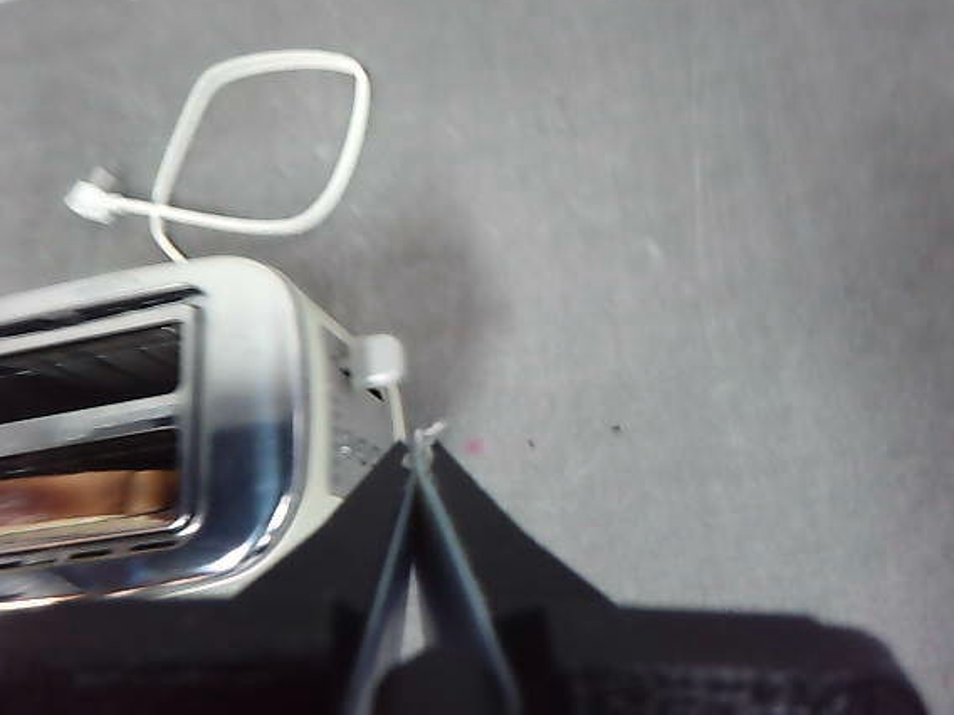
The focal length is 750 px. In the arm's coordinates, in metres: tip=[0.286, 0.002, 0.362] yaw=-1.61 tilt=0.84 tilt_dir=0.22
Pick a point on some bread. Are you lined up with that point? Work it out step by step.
Bread: pixel (39, 507)
Spot straight below the gripper: (587, 599)
Offset right in the image ≈ -0.227 m
Offset up in the image ≈ 0.027 m
Image right, in the arm's axes = (cos(yaw), sin(yaw)) = (cos(-1.61), sin(-1.61)) = (-0.039, -0.999)
Image up, in the arm's axes = (-sin(yaw), cos(yaw)) = (0.999, -0.039)
Move = offset right × image right + offset up × image up = -0.227 × (-0.039, -0.999) + 0.027 × (0.999, -0.039) = (0.036, 0.226) m
Goal = tip + move = (0.286, 0.002) + (0.036, 0.226) = (0.322, 0.228) m
Length of the move = √(0.036² + 0.226²) = 0.229 m
Lined up (within 0.02 m)? 0.229 ≥ 0.02, so no
